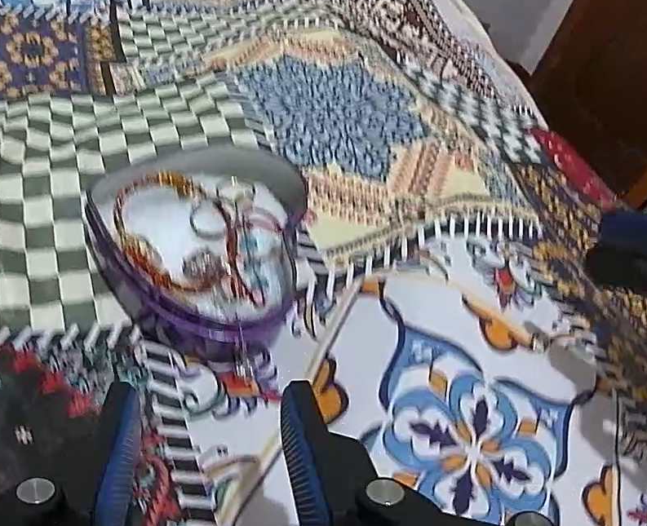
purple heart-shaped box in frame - yes
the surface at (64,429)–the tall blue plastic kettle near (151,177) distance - not visible
